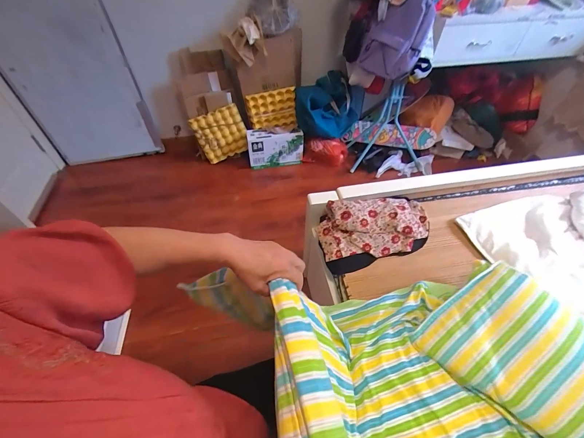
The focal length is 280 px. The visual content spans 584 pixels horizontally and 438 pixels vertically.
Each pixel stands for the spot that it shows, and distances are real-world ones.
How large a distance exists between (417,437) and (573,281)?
2.030 ft

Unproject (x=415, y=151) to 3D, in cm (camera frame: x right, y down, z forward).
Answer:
(76.8, -41.9, 174.0)

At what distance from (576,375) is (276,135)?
1492mm

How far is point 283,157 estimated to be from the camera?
5.599 ft

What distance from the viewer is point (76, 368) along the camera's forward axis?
0.229 m

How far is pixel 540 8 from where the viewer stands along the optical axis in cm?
130.4

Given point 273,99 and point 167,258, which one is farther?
point 273,99

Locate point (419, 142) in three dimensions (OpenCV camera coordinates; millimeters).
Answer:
(777, -469, 1710)

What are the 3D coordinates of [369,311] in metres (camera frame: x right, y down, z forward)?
(0.186, 0.223, 0.676)

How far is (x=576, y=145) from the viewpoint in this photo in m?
1.514

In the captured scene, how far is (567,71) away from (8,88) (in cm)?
289.5

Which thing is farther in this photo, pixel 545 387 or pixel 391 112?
pixel 391 112

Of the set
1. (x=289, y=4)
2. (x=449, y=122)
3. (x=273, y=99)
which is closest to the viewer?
(x=289, y=4)

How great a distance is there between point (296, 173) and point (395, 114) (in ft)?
2.303

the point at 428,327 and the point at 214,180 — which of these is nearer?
the point at 428,327

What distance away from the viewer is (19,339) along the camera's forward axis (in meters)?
0.208

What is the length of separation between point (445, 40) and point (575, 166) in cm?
73.6

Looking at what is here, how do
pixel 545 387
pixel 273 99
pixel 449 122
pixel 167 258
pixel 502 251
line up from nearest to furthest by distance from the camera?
1. pixel 167 258
2. pixel 545 387
3. pixel 502 251
4. pixel 273 99
5. pixel 449 122

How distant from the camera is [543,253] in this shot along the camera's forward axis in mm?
817

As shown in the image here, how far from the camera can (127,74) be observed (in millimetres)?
1726

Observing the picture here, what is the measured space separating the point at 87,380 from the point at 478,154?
7.381ft

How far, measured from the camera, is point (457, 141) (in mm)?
1756

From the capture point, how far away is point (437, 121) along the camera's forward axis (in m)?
1.709
